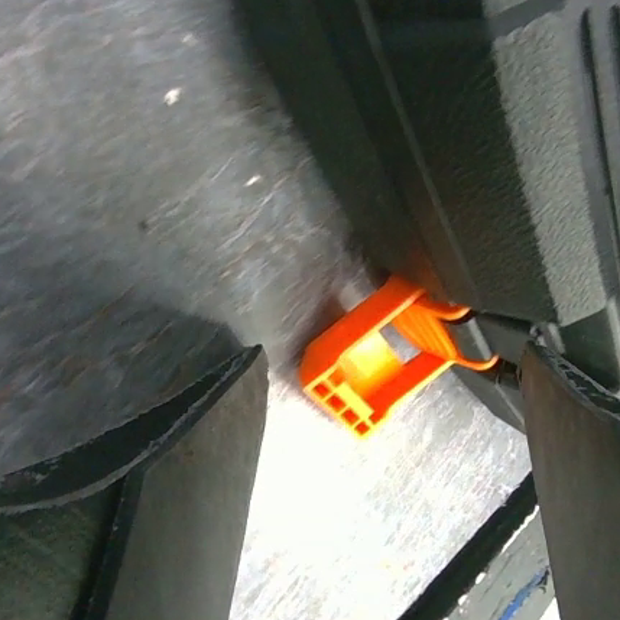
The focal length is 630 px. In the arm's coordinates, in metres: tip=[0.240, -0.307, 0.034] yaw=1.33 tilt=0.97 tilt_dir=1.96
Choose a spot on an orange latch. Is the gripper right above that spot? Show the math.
Orange latch: pixel (359, 380)
Where the gripper would land: (341, 339)
Error right in the image ≈ 0.010 m
Error up in the image ≈ -0.018 m
Image right, in the arm's axes = (cos(yaw), sin(yaw)) = (cos(1.33), sin(1.33)) = (0.238, 0.971)
Image up, in the arm's axes = (-sin(yaw), cos(yaw)) = (-0.971, 0.238)
Move = error right * image right + error up * image up = 0.010 * (0.238, 0.971) + (-0.018) * (-0.971, 0.238) = (0.020, 0.005) m
New position = tip + move = (0.240, -0.307) + (0.020, 0.005) = (0.260, -0.302) m
Distance to move = sqrt(0.020^2 + 0.005^2) = 0.021 m
Lined up (within 0.02 m)? 0.021 >= 0.02, so no
